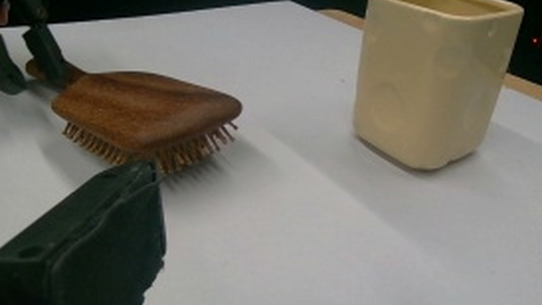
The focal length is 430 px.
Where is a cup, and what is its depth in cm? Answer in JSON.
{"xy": [440, 34], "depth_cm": 24.6}
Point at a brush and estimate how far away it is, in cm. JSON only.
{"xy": [141, 115], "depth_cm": 25.9}
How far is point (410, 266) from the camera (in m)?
0.23
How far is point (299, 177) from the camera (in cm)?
28.9
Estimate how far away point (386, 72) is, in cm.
28.4
